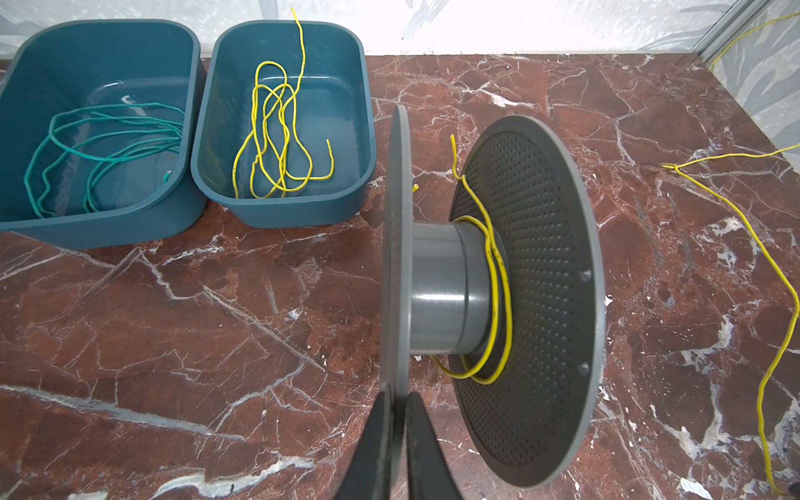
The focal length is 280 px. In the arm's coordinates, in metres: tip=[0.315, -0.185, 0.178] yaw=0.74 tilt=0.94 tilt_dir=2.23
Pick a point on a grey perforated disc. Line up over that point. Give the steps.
Grey perforated disc: pixel (515, 172)
Going straight down, the gripper lands at: (374, 405)
Error right in the image ≈ 0.057 m
Error up in the image ≈ 0.094 m
Image right, in the arm's axes = (cos(yaw), sin(yaw)) = (cos(0.74), sin(0.74)) = (0.738, 0.674)
Image up, in the arm's axes = (-sin(yaw), cos(yaw)) = (-0.674, 0.738)
Move = error right · image right + error up · image up = 0.057 · (0.738, 0.674) + 0.094 · (-0.674, 0.738) = (-0.021, 0.108) m
Goal = tip + move = (0.315, -0.185) + (-0.021, 0.108) = (0.294, -0.077) m
Length of the move = √((-0.021)² + 0.108²) = 0.110 m
Lined up already (within 0.02 m)? 0.110 ≥ 0.02, so no
